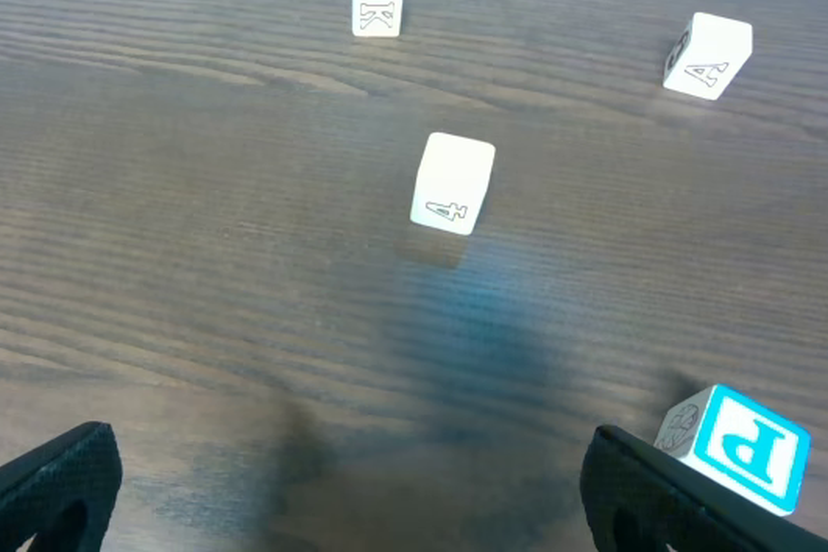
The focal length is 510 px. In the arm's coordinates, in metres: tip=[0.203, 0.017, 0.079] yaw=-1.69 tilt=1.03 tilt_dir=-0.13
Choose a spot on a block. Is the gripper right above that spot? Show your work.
Block: pixel (728, 437)
Going straight down, the gripper lands at: (340, 517)
Error right in the picture: about 0.121 m
Error up in the picture: about 0.018 m
Picture right, in the arm's axes = (cos(yaw), sin(yaw)) = (cos(-1.69), sin(-1.69)) = (-0.119, -0.993)
Picture up, in the arm's axes = (-sin(yaw), cos(yaw)) = (0.993, -0.119)
Move = error right * picture right + error up * picture up = 0.121 * (-0.119, -0.993) + 0.018 * (0.993, -0.119) = (0.003, -0.122) m
New position = tip + move = (0.203, 0.017) + (0.003, -0.122) = (0.206, -0.105) m
Length of the move = sqrt(0.003^2 + (-0.122)^2) = 0.122 m
Lined up (within 0.02 m)? 0.122 >= 0.02, so no
